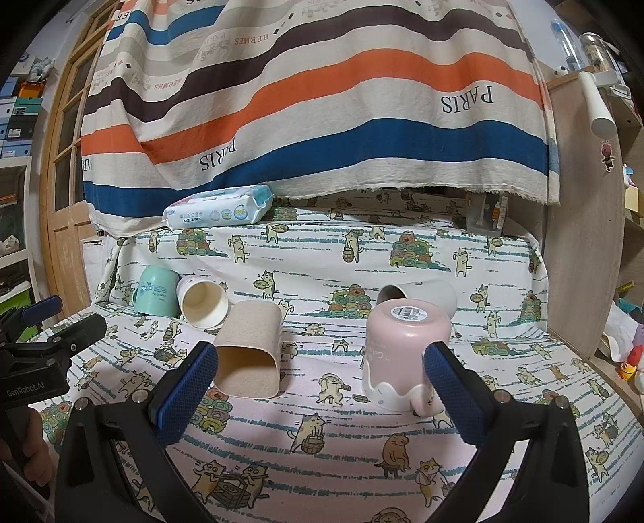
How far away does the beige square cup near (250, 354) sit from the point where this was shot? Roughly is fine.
26 cm
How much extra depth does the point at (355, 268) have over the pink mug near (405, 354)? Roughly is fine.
21 cm
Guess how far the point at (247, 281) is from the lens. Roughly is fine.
43 cm
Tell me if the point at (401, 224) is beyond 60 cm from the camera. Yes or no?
no
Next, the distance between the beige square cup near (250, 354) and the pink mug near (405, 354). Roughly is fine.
17 cm
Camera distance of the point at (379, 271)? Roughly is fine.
40 cm
